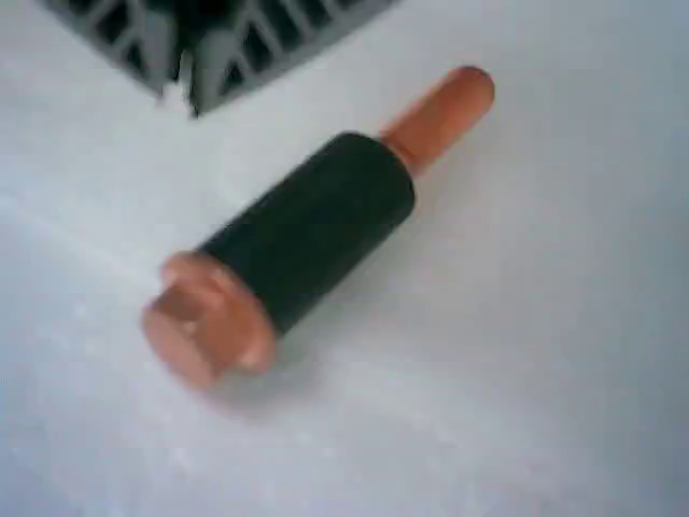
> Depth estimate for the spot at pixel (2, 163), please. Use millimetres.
169 mm.
